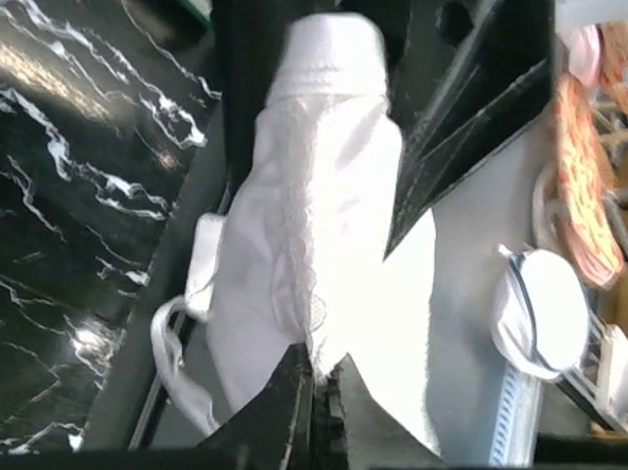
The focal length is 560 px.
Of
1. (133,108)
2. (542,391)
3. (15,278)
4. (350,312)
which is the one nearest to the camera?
(350,312)

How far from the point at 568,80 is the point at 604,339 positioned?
426 mm

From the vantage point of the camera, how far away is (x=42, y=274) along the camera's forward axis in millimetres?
307

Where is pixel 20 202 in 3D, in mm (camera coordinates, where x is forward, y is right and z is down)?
(303, -155, -17)

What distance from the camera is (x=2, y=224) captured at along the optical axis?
295mm

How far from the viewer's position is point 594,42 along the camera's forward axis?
798 millimetres

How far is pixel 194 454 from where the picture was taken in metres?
0.033

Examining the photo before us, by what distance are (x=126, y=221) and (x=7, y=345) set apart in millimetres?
97

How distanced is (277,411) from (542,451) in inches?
52.04

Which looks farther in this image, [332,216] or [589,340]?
[589,340]

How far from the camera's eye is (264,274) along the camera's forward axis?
14.5cm

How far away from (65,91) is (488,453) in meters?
0.596

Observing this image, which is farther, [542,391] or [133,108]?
[542,391]

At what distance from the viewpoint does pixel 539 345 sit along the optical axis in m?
0.652

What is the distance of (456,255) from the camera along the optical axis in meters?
0.627

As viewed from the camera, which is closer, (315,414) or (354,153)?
(315,414)

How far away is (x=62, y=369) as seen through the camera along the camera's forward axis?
309 mm

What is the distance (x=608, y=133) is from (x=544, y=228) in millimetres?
3288

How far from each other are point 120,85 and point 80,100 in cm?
2.9

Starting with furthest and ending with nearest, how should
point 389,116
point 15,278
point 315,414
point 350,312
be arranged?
point 15,278 > point 389,116 > point 350,312 > point 315,414

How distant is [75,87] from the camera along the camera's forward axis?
331mm

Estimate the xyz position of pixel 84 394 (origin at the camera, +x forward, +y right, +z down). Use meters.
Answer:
(0.316, -0.130, 0.091)

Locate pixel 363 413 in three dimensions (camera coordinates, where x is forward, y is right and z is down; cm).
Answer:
(9.2, 0.8, 3.0)
